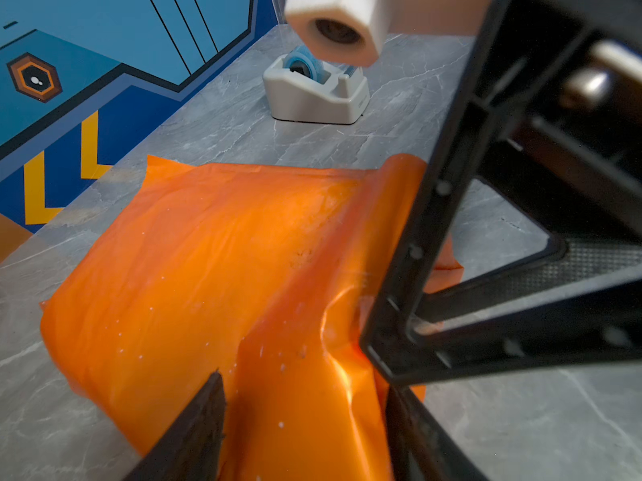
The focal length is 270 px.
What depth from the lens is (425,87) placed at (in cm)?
30.7

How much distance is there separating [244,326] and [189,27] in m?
0.517

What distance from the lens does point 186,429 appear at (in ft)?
0.206

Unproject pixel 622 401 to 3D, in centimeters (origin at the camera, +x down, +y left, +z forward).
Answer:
(7.1, -14.1, 13.6)

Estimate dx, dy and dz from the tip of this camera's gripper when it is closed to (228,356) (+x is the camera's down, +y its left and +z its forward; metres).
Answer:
(-0.008, 0.030, 0.006)

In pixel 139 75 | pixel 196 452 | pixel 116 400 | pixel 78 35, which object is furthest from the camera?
pixel 139 75

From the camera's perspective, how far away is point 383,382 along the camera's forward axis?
0.081 metres

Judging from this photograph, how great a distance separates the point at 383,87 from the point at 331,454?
1.140ft

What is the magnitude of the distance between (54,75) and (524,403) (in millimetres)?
532

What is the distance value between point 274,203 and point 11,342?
286mm

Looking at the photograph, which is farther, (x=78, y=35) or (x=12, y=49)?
(x=78, y=35)

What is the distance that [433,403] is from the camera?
148mm

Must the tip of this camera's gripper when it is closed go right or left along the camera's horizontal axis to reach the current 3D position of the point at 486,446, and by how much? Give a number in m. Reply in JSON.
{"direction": "right", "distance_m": 0.084}

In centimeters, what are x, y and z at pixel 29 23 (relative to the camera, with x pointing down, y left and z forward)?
(-23.0, 32.9, 28.3)

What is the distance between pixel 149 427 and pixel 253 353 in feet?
0.154

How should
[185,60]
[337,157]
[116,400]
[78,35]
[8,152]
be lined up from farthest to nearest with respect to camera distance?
1. [185,60]
2. [78,35]
3. [8,152]
4. [337,157]
5. [116,400]

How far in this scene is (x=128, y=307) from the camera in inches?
4.97

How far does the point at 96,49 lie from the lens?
0.338 meters

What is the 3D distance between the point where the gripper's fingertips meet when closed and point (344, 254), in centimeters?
4.7

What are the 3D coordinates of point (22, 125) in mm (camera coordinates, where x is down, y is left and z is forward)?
(-128, 355, 300)

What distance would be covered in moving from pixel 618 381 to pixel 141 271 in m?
0.242

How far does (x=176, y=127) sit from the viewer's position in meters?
0.387

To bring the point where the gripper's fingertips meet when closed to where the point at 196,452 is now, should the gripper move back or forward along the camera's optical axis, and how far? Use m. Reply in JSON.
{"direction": "back", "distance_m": 0.033}

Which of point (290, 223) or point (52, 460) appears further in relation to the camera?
point (52, 460)

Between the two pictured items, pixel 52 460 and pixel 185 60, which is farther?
pixel 185 60

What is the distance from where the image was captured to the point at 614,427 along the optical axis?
13.2 centimetres

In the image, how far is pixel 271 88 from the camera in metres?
0.308
